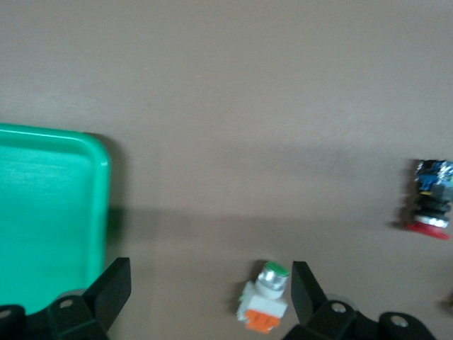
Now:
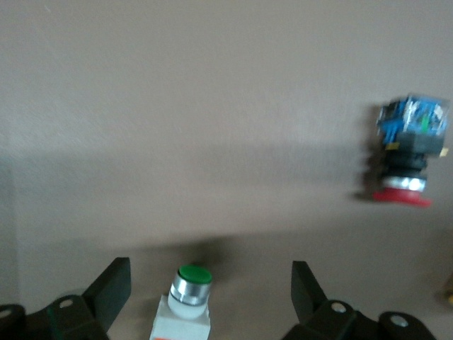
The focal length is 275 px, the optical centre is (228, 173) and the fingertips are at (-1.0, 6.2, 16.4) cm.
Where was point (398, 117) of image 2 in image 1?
[434, 173]
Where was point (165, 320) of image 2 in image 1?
[257, 298]
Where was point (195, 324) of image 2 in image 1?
[276, 303]
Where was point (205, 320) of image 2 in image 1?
[282, 301]
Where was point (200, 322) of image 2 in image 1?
[279, 302]
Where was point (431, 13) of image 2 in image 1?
out of view
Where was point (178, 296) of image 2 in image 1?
[265, 282]
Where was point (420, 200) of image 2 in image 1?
[442, 235]
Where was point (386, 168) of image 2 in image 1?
[419, 207]
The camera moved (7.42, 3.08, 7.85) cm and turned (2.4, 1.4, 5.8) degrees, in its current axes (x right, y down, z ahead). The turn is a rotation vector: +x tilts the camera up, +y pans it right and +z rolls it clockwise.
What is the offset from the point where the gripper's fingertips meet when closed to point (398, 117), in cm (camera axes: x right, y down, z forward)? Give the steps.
In image 1: (434, 173)
Lens distortion: small
Without the rotation = (434, 173) rotated by (-2.4, -1.4, -5.8) degrees = (423, 164)
Disparity in y = 164 - 117 = 47 px
Pixels from centre = 164 - 173 = -9 px
Depth = (focal length * move down - pixels from centre * move ahead) / disparity = (275 * 3.08 - (-9) * 7.85) / 47 = (847 - (-70.65)) / 47 = 917.65 / 47 = 19.5 cm
Right of the camera = (x - centre x) * depth / focal length = (398 - 228) * 19.5 / 275 = 12.1 cm
Down from the camera = (y - centre y) * depth / focal length = (117 - 173) * 19.5 / 275 = -4.0 cm
Offset = (right, down, depth) - fingertips = (12.1, -4.0, 19.5) - (-1.0, 6.2, 16.4) = (13.1, -10.2, 3.1) cm
Between the fingers? no
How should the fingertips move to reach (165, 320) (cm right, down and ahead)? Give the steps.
In image 1: (257, 298)
Lens distortion: small
Without the rotation = (257, 298) rotated by (-2.4, -1.4, -5.8) degrees = (264, 308)
Disparity in x = 264 - 165 = 99 px
Pixels from centre = 264 - 228 = 36 px
Depth = (focal length * move right - pixels from centre * move ahead) / disparity = (275 * 7.42 - 36 * 7.85) / 99 = (2040.5 - 282.6) / 99 = 1757.9 / 99 = 17.8 cm
Right of the camera = (x - centre x) * depth / focal length = (165 - 228) * 17.8 / 275 = -4.1 cm
Down from the camera = (y - centre y) * depth / focal length = (320 - 173) * 17.8 / 275 = 9.5 cm
Offset = (right, down, depth) - fingertips = (-4.1, 9.5, 17.8) - (-1.0, 6.2, 16.4) = (-3.1, 3.3, 1.4) cm
Between the fingers? no
